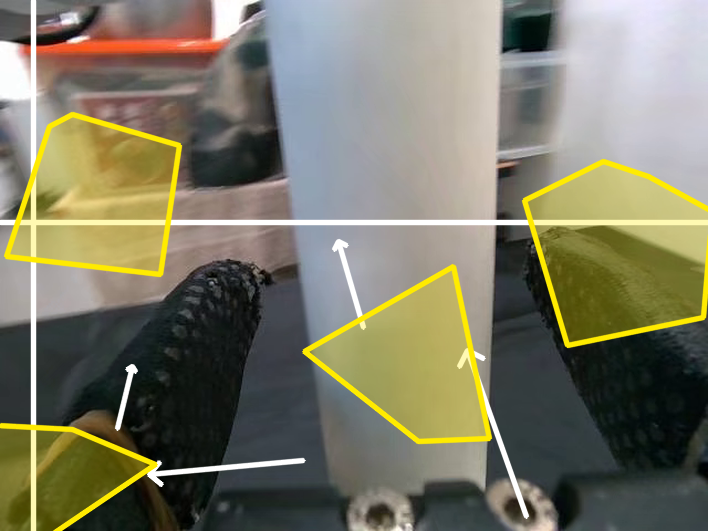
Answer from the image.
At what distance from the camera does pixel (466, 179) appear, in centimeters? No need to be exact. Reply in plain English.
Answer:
The image puts pixel (466, 179) at a depth of 7 cm.
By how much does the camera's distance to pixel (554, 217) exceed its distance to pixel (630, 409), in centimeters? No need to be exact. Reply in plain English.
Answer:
Pixel (554, 217) is farther from the camera than pixel (630, 409) by 67 cm.
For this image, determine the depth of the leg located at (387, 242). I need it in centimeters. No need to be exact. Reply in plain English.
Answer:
Looking through the camera, the leg located at (387, 242) is about 7 cm away.
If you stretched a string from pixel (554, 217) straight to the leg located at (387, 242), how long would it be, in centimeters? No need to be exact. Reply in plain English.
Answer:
In the real scene, pixel (554, 217) and the leg located at (387, 242) are separated by 74 cm, point to point.
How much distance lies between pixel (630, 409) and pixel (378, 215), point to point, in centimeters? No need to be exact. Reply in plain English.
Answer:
Measured point to point, pixel (630, 409) and pixel (378, 215) are 5 cm apart.
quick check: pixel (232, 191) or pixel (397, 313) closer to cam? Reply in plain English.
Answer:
Between pixel (232, 191) and pixel (397, 313), the one closer to the camera is pixel (397, 313).
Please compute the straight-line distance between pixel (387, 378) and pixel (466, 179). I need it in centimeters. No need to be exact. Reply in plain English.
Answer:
A string stretched from pixel (387, 378) to pixel (466, 179) would measure 4 cm.
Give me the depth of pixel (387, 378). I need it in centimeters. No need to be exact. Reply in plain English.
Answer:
From where the picture was taken, pixel (387, 378) is about 8 cm away.
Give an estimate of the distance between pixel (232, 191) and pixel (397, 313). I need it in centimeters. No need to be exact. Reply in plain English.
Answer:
The Euclidean distance from pixel (232, 191) to pixel (397, 313) measures 87 cm.
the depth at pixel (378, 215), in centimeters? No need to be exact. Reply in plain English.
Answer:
From the lens, pixel (378, 215) is about 7 cm away.
